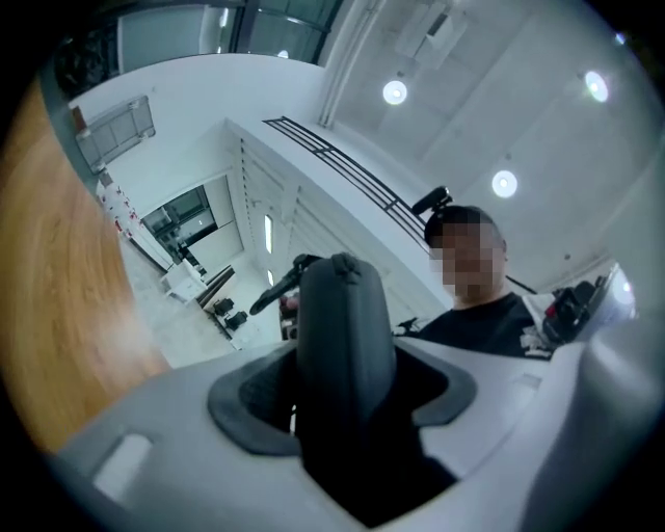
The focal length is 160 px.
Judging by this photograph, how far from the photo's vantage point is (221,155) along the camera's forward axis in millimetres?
2061

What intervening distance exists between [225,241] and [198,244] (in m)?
0.797

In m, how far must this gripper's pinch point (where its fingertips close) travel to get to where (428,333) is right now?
0.238

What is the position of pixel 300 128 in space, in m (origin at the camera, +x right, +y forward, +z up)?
(-0.708, 2.291, 2.502)

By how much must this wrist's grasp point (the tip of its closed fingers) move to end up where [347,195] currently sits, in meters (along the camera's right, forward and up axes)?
(0.081, 1.550, 0.825)

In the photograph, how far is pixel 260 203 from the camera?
2.801 m

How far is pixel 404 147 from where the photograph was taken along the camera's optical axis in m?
2.727

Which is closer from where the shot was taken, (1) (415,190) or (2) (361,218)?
(2) (361,218)

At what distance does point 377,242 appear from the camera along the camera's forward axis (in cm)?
156.0

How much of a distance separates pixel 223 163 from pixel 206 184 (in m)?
0.611

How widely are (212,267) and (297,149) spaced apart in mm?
4238

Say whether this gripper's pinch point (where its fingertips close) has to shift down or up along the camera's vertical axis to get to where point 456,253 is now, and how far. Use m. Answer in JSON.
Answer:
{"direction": "up", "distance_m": 0.076}

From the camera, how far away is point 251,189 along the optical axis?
276.4cm

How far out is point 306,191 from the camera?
184.5 cm

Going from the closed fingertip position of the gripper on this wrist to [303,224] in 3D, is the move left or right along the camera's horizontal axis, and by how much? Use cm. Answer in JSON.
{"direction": "left", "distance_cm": 55.8}

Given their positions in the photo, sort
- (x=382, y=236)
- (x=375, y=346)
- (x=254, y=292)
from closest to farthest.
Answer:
(x=375, y=346) < (x=382, y=236) < (x=254, y=292)

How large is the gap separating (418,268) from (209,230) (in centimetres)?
447.9

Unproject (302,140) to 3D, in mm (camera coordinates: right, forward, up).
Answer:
(-578, 2064, 1962)

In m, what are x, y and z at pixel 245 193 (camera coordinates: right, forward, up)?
(-2.097, 3.036, 1.599)

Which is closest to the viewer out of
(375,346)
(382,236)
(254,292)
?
(375,346)

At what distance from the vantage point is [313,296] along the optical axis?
103mm

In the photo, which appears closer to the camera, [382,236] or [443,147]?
[382,236]

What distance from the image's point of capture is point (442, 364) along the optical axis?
6.9cm

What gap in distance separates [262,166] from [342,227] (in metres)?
1.776

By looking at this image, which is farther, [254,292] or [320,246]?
[254,292]

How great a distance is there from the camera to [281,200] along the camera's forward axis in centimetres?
237.2

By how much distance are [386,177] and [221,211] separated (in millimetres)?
3712
